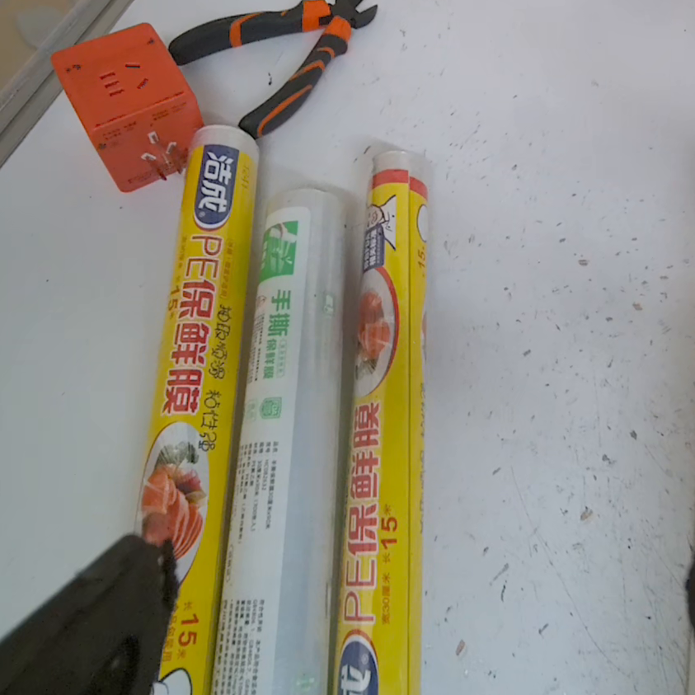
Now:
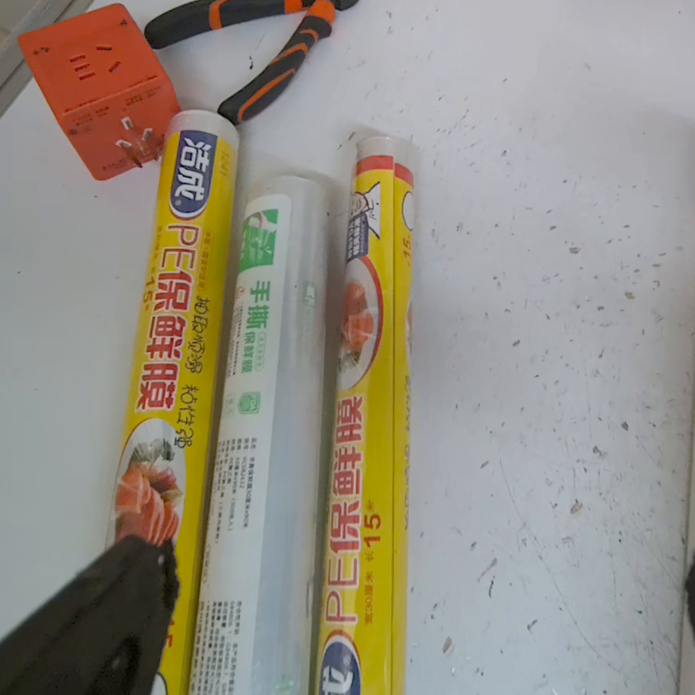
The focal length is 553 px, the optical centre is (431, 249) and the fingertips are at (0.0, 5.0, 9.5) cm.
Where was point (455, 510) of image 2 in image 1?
[469, 515]
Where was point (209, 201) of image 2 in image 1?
[232, 213]
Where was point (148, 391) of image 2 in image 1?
[173, 395]
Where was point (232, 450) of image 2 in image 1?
[254, 453]
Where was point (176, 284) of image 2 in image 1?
[199, 292]
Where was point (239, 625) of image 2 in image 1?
[262, 623]
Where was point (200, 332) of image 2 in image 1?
[223, 339]
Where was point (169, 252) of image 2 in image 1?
[193, 262]
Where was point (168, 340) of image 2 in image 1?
[192, 346]
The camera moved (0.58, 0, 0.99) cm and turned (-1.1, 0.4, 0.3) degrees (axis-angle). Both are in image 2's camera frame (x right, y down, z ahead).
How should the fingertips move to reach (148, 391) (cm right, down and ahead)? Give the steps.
Same point in image 1: (173, 395)
Lens distortion: small
Corrected for the turn = (173, 395) rotated by (1.1, -0.4, -0.3) degrees = (170, 386)
Disparity in x = 170 - 148 = 22 px
Pixels from centre = 170 - 431 = -261 px
Depth = (focal length * move right - pixels from centre * move ahead) / disparity = (553 * 0.58 - (-261) * 0.99) / 22 = (320.74 - (-258.39)) / 22 = 579.13 / 22 = 26.3 cm
Right of the camera ≈ -13.5 cm
Down from the camera ≈ 6.3 cm
From the fingertips = (right, down, depth) - fingertips = (-13.5, 6.3, 26.3) - (0.0, 5.0, 9.5) = (-13.5, 1.3, 16.8) cm
Would the fingertips close on that exact spot? no
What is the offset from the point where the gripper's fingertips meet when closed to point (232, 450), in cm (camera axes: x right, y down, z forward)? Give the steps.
Same point in image 1: (254, 453)
Lens distortion: small
Corrected for the turn = (254, 453) rotated by (1.1, -0.4, -0.3) degrees = (252, 442)
Disparity in x = 252 - 232 = 20 px
Pixels from centre = 252 - 431 = -179 px
Depth = (focal length * move right - pixels from centre * move ahead) / disparity = (553 * 0.58 - (-179) * 0.99) / 20 = (320.74 - (-177.21)) / 20 = 497.95 / 20 = 24.9 cm
Right of the camera ≈ -9.0 cm
Down from the camera ≈ 8.5 cm
From the fingertips = (right, down, depth) - fingertips = (-9.0, 8.5, 24.9) - (0.0, 5.0, 9.5) = (-9.0, 3.5, 15.4) cm
Would the fingertips close on that exact spot? no
